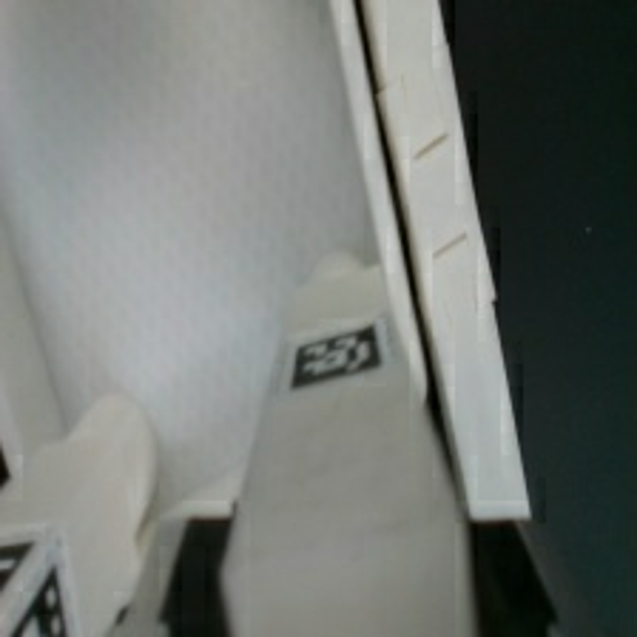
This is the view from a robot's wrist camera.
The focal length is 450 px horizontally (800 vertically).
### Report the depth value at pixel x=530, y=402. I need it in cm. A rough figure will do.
19 cm

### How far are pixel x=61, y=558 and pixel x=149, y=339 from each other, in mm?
65 mm

